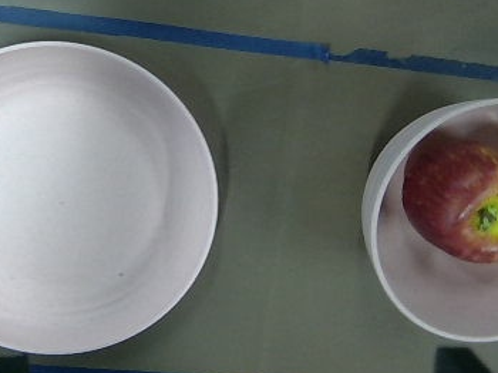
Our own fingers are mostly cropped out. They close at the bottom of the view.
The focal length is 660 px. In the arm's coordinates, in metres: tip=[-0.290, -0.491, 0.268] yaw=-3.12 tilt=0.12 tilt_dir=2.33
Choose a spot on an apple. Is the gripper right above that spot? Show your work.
Apple: at (471, 201)
Where the gripper would land: (161, 141)
Error right in the image ≈ 0.175 m
Error up in the image ≈ -0.028 m
Image right, in the arm's axes = (cos(yaw), sin(yaw)) = (cos(-3.12), sin(-3.12)) = (-1.000, -0.022)
Image up, in the arm's axes = (-sin(yaw), cos(yaw)) = (0.022, -1.000)
Move = error right × image right + error up × image up = 0.175 × (-1.000, -0.022) + (-0.028) × (0.022, -1.000) = (-0.176, 0.024) m
New position = tip + move = (-0.290, -0.491) + (-0.176, 0.024) = (-0.466, -0.467) m
Distance to move = √((-0.176)² + 0.024²) = 0.178 m
Lined up (within 0.02 m)? 0.178 ≥ 0.02, so no
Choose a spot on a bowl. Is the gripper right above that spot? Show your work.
Bowl: at (53, 175)
Where the gripper would land: (161, 141)
Error right in the image ≈ -0.071 m
Error up in the image ≈ -0.022 m
Image right, in the arm's axes = (cos(yaw), sin(yaw)) = (cos(-3.12), sin(-3.12)) = (-1.000, -0.022)
Image up, in the arm's axes = (-sin(yaw), cos(yaw)) = (0.022, -1.000)
Move = error right × image right + error up × image up = -0.071 × (-1.000, -0.022) + (-0.022) × (0.022, -1.000) = (0.071, 0.024) m
New position = tip + move = (-0.290, -0.491) + (0.071, 0.024) = (-0.219, -0.467) m
Distance to move = √(0.071² + 0.024²) = 0.075 m
Lined up (within 0.02 m)? 0.075 ≥ 0.02, so no
